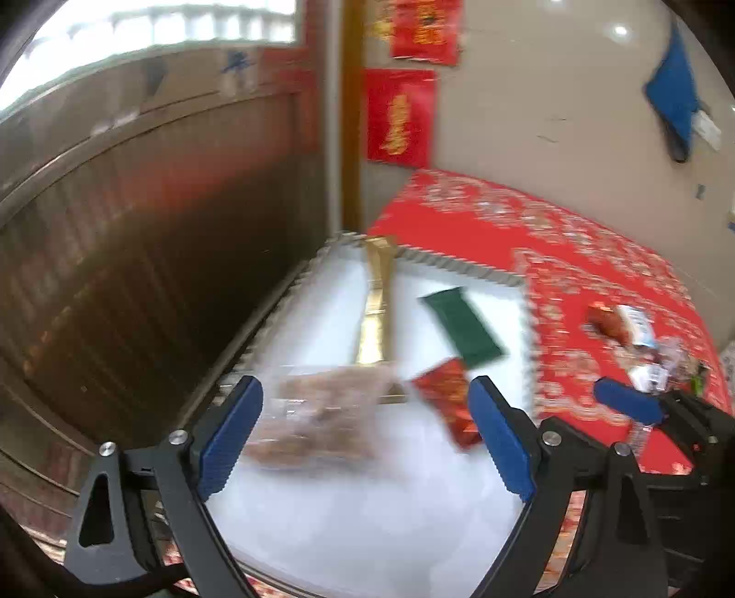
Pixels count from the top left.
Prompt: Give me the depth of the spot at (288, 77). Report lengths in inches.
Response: 14.7 in.

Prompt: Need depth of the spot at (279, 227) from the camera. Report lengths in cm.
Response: 53.7 cm.

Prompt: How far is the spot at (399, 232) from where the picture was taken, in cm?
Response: 39.8 cm.

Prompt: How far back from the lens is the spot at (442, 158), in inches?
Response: 24.4 in.

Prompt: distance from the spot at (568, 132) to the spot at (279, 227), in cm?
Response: 70.5 cm.

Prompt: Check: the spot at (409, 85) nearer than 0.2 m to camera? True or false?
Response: False.

